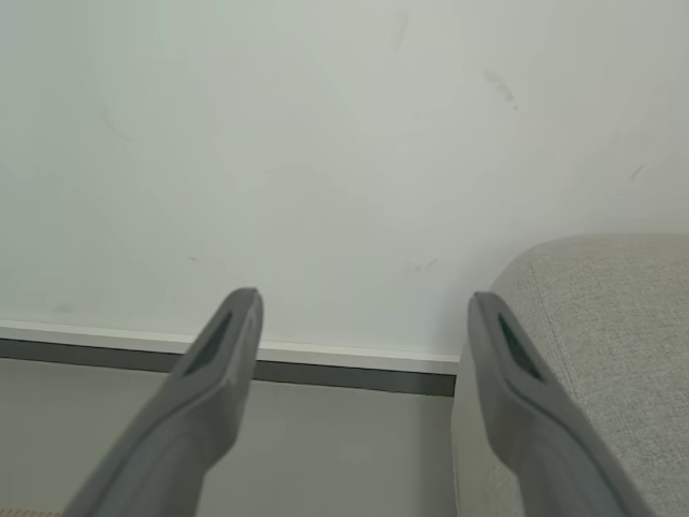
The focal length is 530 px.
Q: Please report the distance between the lens and the spot at (661, 483). I need it in centimeters.
A: Around 24.1 centimetres.
Q: How far away does the spot at (217, 190) sit from the point where this was shot? I need it in centimeters.
A: Around 62.9 centimetres.
Q: Does the spot at (424, 38) lie farther from the camera than the spot at (277, 350)? Answer yes or no.
A: No.
Q: Judging by depth only, is the spot at (406, 464) nearer to the viewer than the spot at (559, 500)? Answer yes or no.
A: No.
